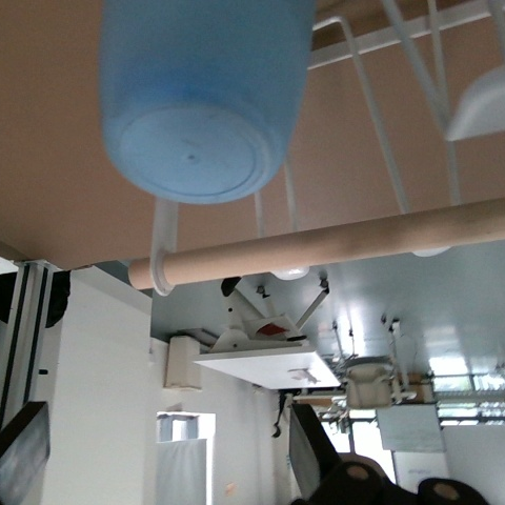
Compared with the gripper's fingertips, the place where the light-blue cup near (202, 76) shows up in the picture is higher.
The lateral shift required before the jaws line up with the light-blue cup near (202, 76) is 0.5 in to the right.
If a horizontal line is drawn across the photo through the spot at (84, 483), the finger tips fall above it.
